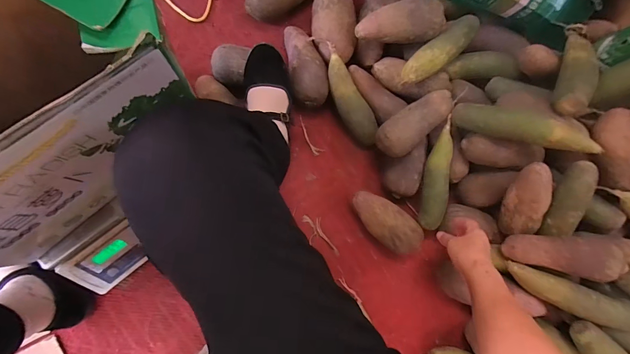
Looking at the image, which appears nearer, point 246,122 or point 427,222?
point 246,122

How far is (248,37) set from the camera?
2.286 ft

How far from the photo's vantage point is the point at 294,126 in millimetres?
682

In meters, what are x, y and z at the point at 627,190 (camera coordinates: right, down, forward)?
(0.566, 0.025, 0.586)

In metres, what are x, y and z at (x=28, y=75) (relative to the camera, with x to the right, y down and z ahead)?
(-0.350, -0.124, 0.396)

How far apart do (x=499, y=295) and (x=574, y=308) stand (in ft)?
1.02

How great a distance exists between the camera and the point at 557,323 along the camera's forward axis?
62.7cm

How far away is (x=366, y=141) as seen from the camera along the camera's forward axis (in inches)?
26.83

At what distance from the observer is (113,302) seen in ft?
2.00

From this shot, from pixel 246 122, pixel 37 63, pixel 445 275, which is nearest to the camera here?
pixel 246 122

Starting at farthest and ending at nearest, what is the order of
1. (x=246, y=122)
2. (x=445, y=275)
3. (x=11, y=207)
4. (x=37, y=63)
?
(x=445, y=275) → (x=37, y=63) → (x=11, y=207) → (x=246, y=122)

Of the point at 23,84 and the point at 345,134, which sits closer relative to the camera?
the point at 23,84

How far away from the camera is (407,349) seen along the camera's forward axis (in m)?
0.67

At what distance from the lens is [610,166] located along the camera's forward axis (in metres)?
0.59

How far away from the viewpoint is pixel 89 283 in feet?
1.89

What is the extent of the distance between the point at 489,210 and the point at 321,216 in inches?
14.26

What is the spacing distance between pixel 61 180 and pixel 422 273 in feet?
2.13

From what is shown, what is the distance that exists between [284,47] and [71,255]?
0.56 metres

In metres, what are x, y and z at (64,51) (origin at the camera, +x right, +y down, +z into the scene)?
(-0.309, -0.155, 0.399)

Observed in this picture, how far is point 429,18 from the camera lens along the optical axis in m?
0.61

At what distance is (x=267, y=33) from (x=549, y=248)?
0.69 m

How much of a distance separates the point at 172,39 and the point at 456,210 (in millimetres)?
684

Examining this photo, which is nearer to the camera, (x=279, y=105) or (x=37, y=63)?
(x=37, y=63)
